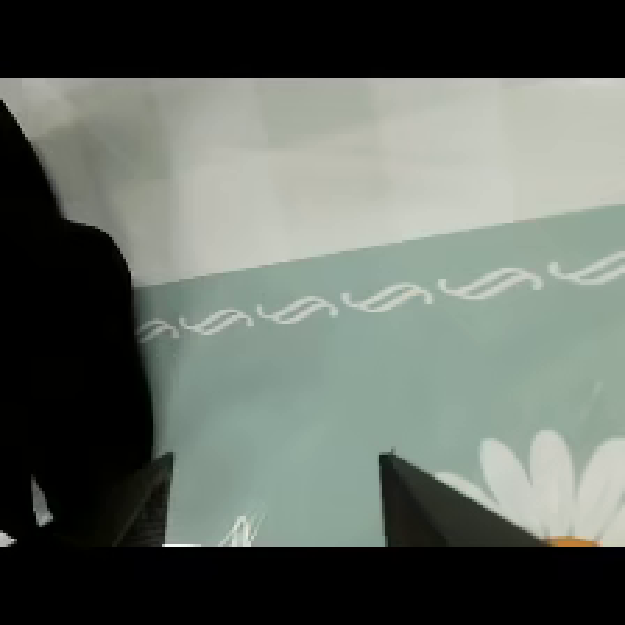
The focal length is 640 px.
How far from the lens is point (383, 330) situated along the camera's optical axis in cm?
23.6

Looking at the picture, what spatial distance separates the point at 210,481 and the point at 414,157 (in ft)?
0.532

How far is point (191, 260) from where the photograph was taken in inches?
10.13

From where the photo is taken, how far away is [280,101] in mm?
224

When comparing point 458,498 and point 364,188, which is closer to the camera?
point 458,498

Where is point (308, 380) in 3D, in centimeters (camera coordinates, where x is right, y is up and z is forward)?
(1.5, -1.3, 25.4)

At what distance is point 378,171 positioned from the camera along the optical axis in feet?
0.720

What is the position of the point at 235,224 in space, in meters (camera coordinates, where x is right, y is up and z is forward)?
(-0.014, 0.047, 0.245)

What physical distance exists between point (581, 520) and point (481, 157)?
0.132 m

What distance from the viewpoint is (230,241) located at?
0.814 feet

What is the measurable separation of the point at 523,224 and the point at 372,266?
5.2 cm

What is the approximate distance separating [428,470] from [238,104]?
15.3 centimetres

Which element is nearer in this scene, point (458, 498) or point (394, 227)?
point (458, 498)

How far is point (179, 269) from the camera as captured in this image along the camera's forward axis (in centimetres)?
26.0

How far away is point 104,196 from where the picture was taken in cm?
26.2

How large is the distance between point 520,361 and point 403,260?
0.053m

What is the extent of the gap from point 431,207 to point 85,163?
0.458 feet

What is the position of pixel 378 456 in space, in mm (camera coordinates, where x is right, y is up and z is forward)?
(42, -43, 252)

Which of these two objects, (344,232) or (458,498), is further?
(344,232)

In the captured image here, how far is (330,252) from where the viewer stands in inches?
9.24

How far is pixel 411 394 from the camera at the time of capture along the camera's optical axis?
239 mm
